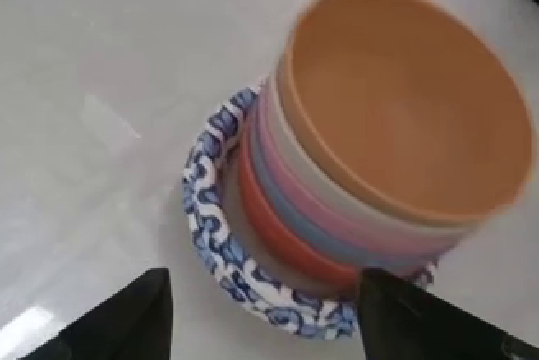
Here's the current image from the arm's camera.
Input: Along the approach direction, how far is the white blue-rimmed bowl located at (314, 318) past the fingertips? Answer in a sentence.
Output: Measured along the approach axis, the fingertips are short of the white blue-rimmed bowl located at (314, 318) by 137 mm.
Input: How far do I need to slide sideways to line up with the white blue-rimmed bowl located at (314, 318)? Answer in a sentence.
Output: The lateral move that lines the hand up with the white blue-rimmed bowl located at (314, 318) is 40 mm right.
